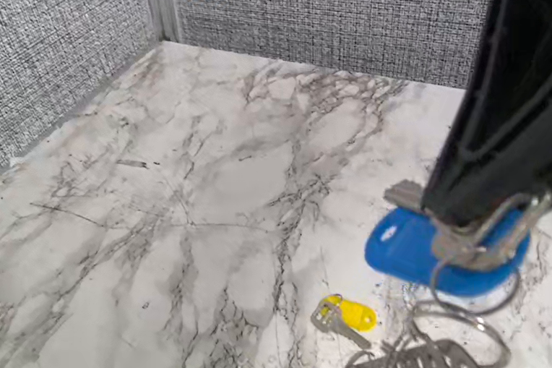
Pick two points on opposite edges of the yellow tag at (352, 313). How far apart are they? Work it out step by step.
Real span ~ 4.8 cm
Opposite edges: (323, 299), (375, 325)
Span in the image = sqrt((375 - 323)**2 + (325 - 299)**2) = 58 px
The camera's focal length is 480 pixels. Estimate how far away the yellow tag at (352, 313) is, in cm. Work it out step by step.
Distance from the camera = focal length * real span / span in the image = 480 * 4.8 / 58 = 39.7 cm
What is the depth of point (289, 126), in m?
0.63
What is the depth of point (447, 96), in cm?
65.6
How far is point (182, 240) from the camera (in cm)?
50.2
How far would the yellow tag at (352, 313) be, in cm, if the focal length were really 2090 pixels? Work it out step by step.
Distance from the camera = focal length * real span / span in the image = 2090 * 4.8 / 58 = 173.0 cm
